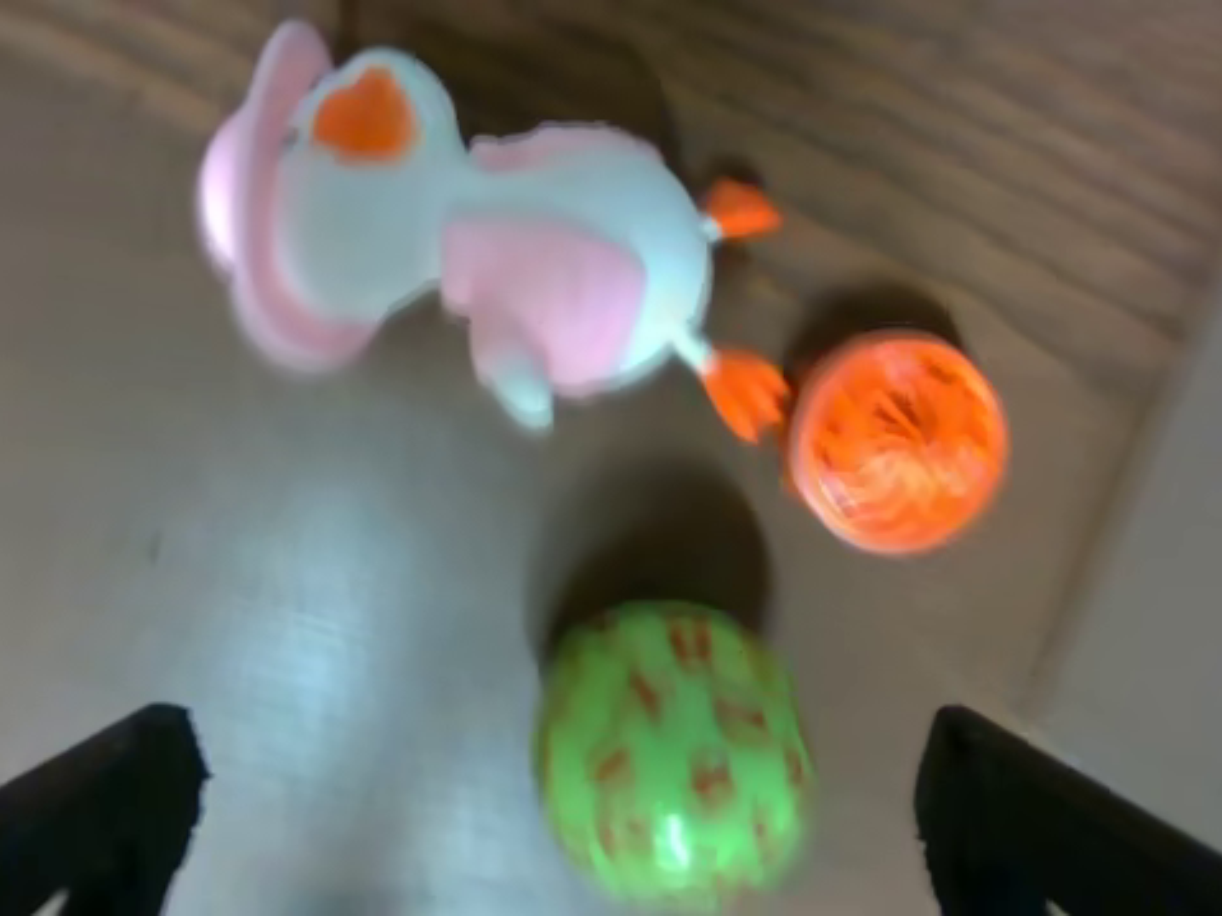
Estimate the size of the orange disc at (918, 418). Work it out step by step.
Physical span ≈ 5.1 cm
Opposite edges: (820, 517), (972, 365)
Apparent span = √((972 − 820)² + (517 − 365)²) = 215 px
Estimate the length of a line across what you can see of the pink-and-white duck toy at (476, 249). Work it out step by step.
Physical span ≈ 10.4 cm
Opposite edges: (202, 166), (700, 318)
Apparent span = √((700 − 202)² + (318 − 166)²) = 521 px
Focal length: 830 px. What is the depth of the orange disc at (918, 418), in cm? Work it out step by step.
Distance = focal length × physical span / apparent span = 830 × 5.1 / 215 = 19.7 cm
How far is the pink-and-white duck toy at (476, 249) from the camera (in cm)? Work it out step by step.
Distance = focal length × physical span / apparent span = 830 × 10.4 / 521 = 16.6 cm
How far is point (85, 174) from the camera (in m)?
0.191
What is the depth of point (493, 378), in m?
0.163
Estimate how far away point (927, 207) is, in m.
0.213
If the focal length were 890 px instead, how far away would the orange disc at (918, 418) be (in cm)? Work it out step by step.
Distance = focal length × physical span / apparent span = 890 × 5.1 / 215 = 21.1 cm
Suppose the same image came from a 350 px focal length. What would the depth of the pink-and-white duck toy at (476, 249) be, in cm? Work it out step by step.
Distance = focal length × physical span / apparent span = 350 × 10.4 / 521 = 7.0 cm
